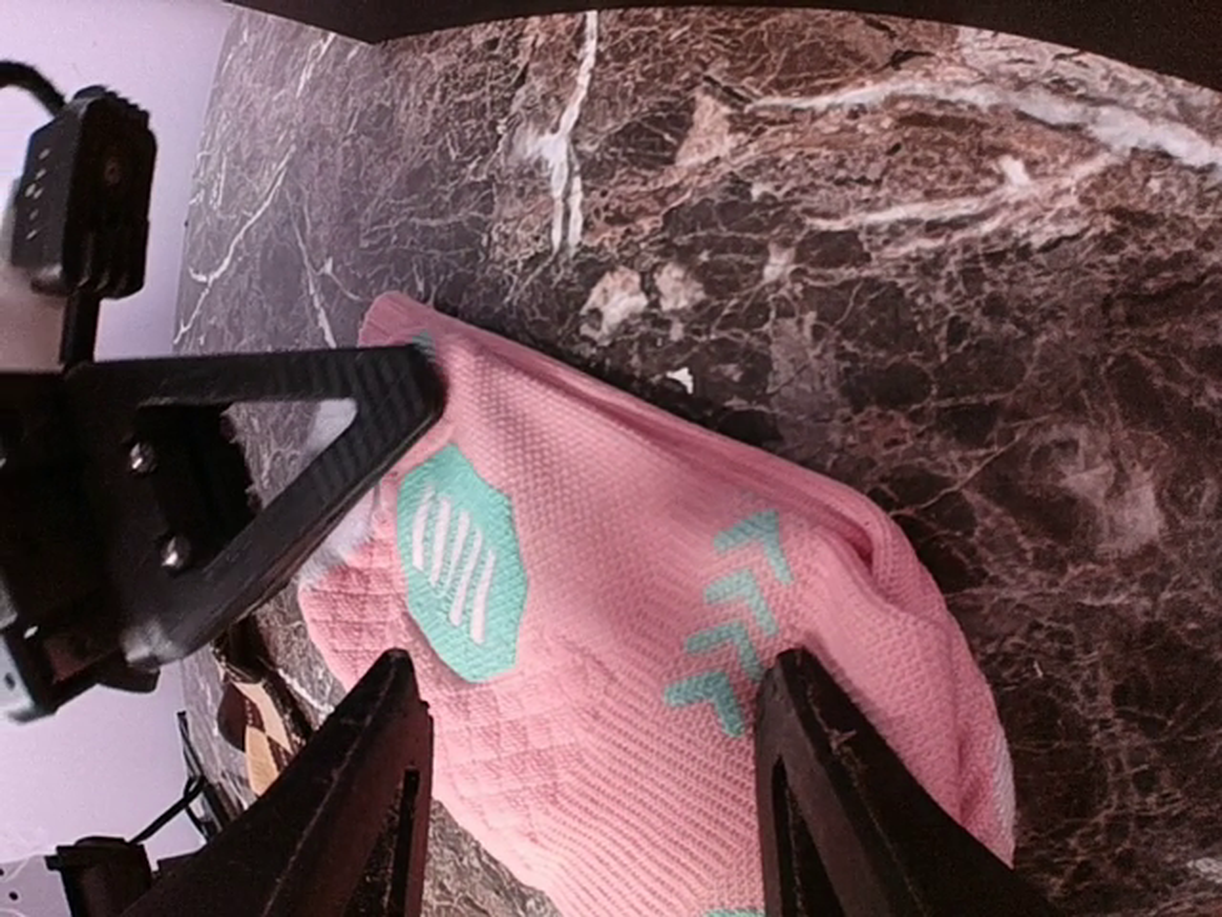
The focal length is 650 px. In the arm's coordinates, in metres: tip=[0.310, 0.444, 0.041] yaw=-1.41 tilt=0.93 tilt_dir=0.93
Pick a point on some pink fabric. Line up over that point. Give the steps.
Pink fabric: pixel (608, 791)
Going straight down, the gripper lands at: (685, 661)
Offset right in the image ≈ -0.013 m
Offset up in the image ≈ -0.025 m
Image right, in the arm's axes = (cos(yaw), sin(yaw)) = (cos(-1.41), sin(-1.41)) = (0.160, -0.987)
Image up, in the arm's axes = (-sin(yaw), cos(yaw)) = (0.987, 0.160)
Move = offset right × image right + offset up × image up = -0.013 × (0.160, -0.987) + (-0.025) × (0.987, 0.160) = (-0.027, 0.009) m
Goal = tip + move = (0.310, 0.444) + (-0.027, 0.009) = (0.283, 0.453) m
Length of the move = √((-0.027)² + 0.009²) = 0.028 m
Lined up before the move (within 0.02 m)? 0.028 ≥ 0.02, so no
